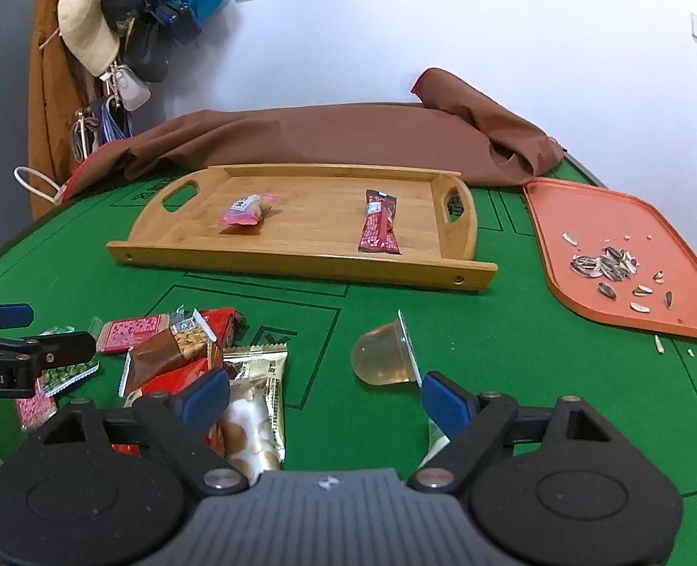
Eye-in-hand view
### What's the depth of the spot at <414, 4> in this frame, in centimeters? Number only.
76.2

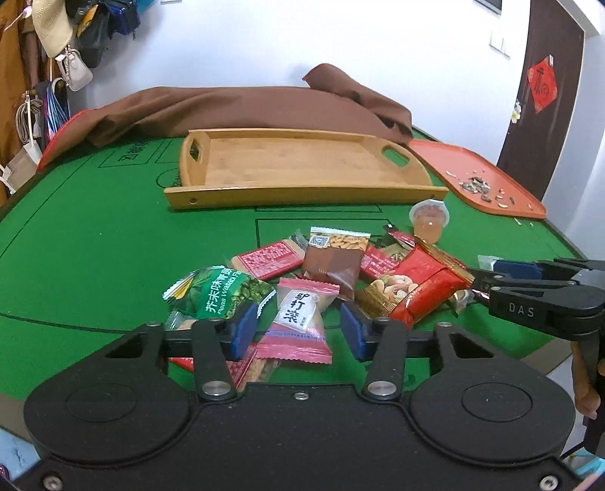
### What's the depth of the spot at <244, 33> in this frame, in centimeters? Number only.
81.5

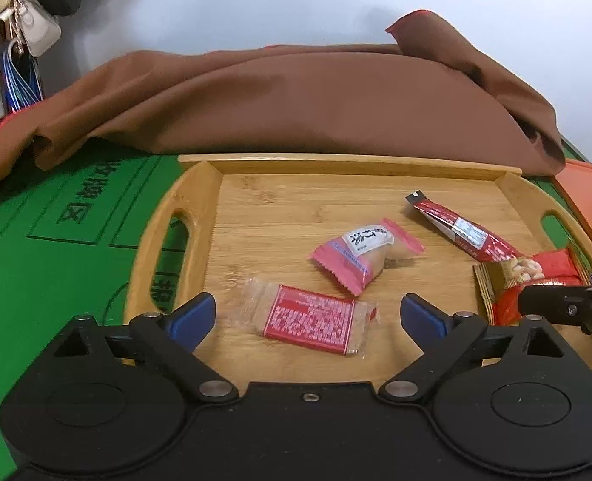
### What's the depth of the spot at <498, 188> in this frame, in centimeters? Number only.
29.7

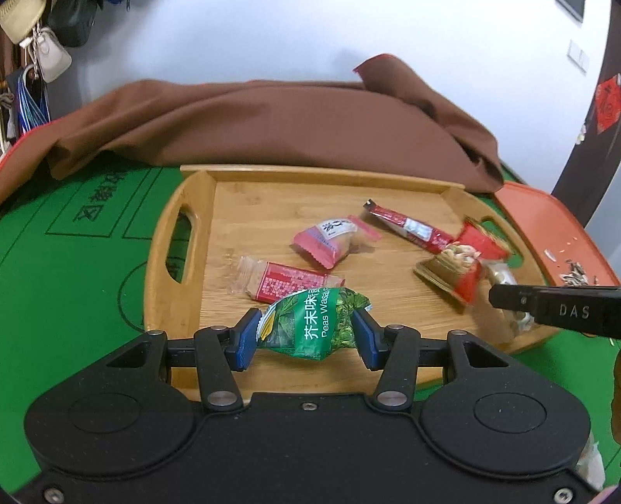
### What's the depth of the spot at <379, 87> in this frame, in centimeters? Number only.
56.5

